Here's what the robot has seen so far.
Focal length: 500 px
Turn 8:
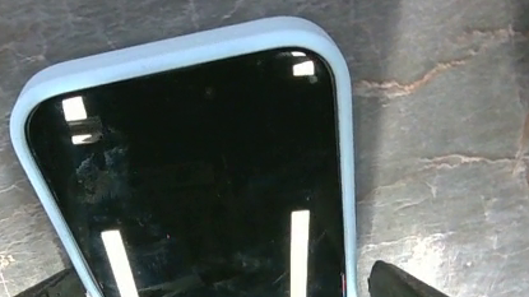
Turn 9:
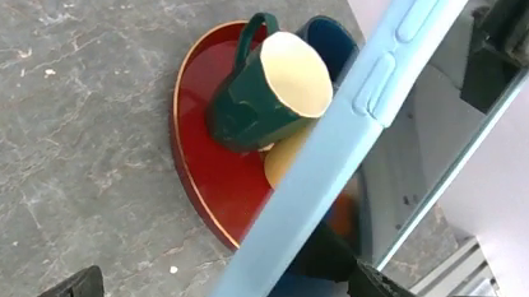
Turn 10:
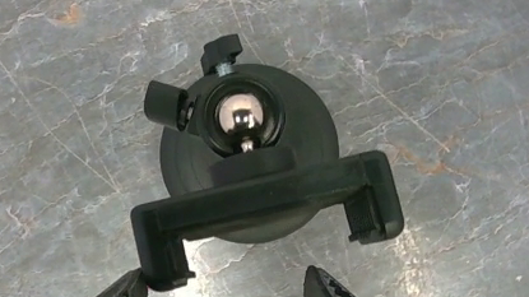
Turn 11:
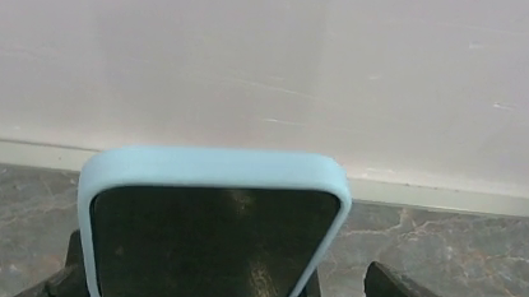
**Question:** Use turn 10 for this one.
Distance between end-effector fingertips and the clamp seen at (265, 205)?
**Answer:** 1.1 in

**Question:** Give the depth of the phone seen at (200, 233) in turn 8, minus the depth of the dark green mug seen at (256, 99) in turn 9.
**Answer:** -12.0 in

